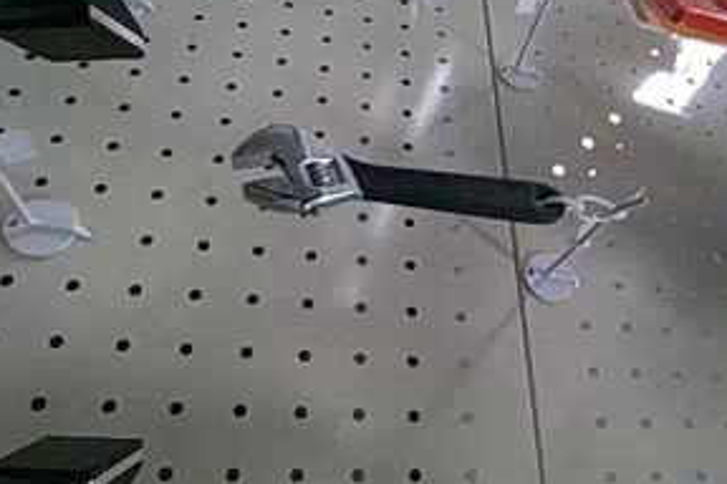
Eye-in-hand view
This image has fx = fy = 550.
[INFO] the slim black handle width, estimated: 18 mm
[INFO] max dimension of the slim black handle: 97 mm
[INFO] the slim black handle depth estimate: 239 mm
